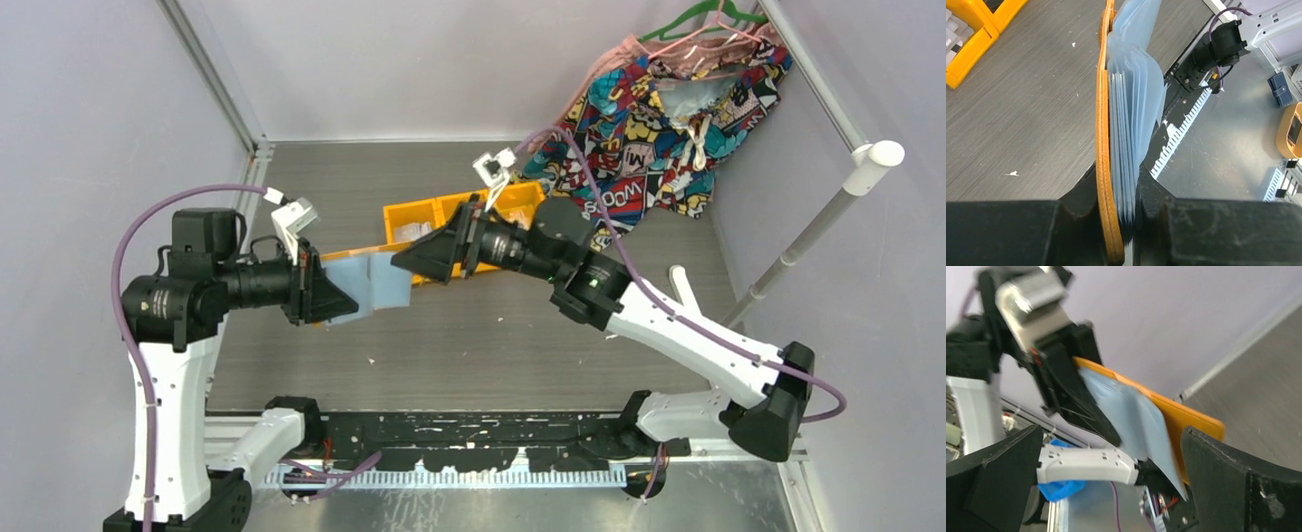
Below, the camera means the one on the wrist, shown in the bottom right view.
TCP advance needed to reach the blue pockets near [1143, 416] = 3.4 centimeters
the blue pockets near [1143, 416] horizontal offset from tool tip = Right 2.6 centimeters
